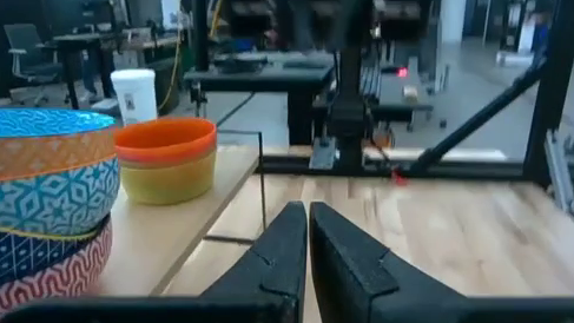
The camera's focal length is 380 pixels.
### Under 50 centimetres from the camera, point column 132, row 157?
yes

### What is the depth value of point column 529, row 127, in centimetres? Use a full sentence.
Looking through the camera, point column 529, row 127 is about 80.0 centimetres away.

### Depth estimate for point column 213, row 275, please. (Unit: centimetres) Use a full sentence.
Looking through the camera, point column 213, row 275 is about 52.4 centimetres away.

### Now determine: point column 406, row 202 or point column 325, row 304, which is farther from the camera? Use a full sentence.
Of the two, point column 406, row 202 and point column 325, row 304, the farther is point column 406, row 202.

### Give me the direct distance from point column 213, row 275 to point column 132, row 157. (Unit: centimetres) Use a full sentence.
The straight-line distance between point column 213, row 275 and point column 132, row 157 is 23.0 centimetres.

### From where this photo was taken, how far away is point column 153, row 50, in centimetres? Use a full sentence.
In camera coordinates, point column 153, row 50 has a depth of 479.0 centimetres.

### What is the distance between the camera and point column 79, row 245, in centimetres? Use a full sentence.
In camera coordinates, point column 79, row 245 has a depth of 22.6 centimetres.

